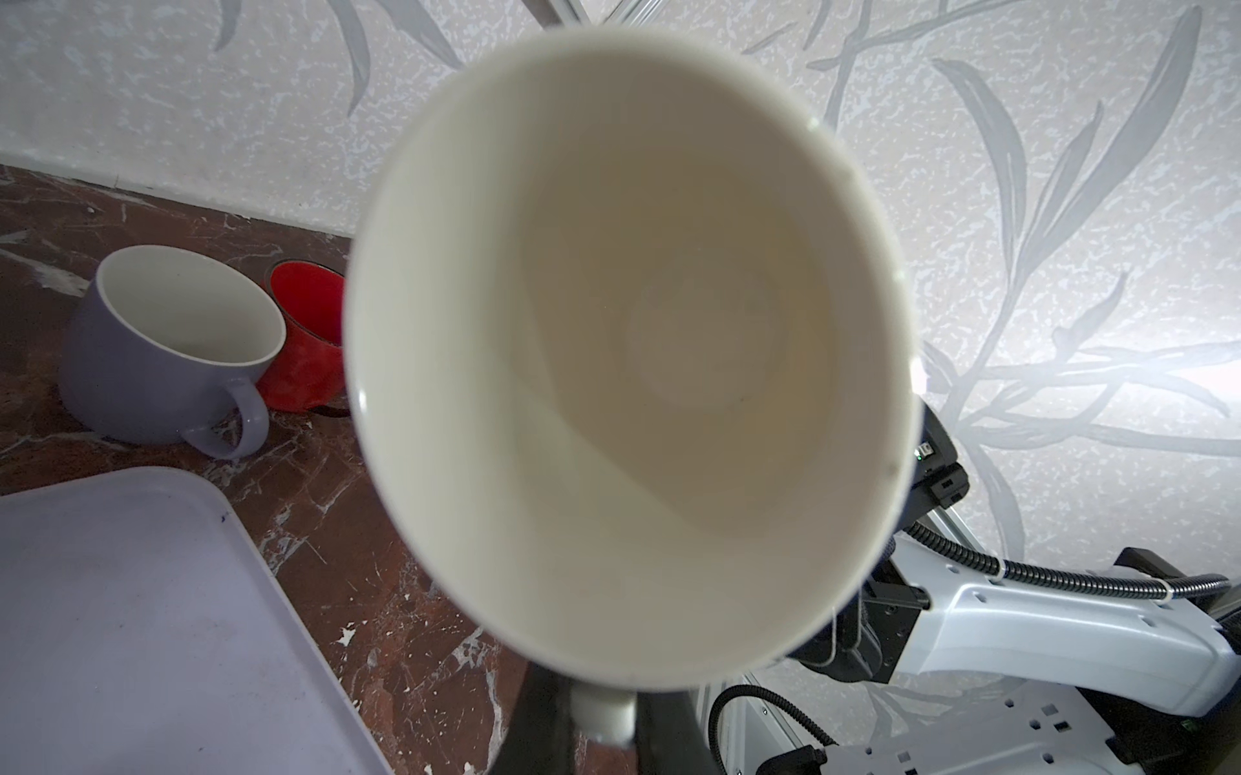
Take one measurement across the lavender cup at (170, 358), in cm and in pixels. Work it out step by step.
Actual size ≈ 11.5 cm
Endpoints: (154, 443), (191, 251)
Size in the image = sqrt((191 - 154)^2 + (443 - 251)^2) = 196 px
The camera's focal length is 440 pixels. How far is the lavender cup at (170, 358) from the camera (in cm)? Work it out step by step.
Depth = focal length * actual size / size in the image = 440 * 11.5 / 196 = 25.8 cm
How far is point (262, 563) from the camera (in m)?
0.27
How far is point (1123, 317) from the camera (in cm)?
51.9
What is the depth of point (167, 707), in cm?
21.7
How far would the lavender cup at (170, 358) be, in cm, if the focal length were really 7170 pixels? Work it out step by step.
Depth = focal length * actual size / size in the image = 7170 * 11.5 / 196 = 420.7 cm
